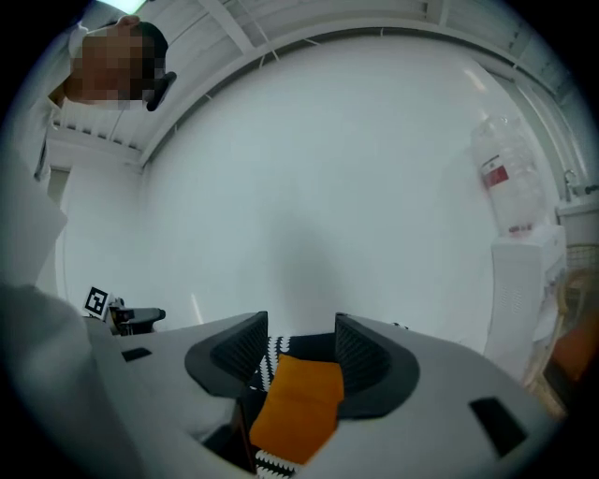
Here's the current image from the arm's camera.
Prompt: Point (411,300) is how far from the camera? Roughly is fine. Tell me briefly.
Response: Roughly 50 cm.

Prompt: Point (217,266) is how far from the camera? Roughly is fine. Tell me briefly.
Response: Roughly 85 cm.

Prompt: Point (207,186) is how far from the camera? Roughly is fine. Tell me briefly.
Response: Roughly 90 cm.

